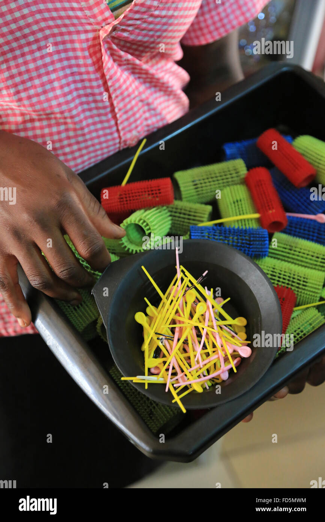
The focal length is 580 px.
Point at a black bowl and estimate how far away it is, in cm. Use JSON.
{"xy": [219, 275], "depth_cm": 47.9}
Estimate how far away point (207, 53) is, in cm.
65.6
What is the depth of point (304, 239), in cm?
55.3
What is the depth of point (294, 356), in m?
0.465
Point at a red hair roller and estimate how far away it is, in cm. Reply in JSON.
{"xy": [137, 195], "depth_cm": 54.2}
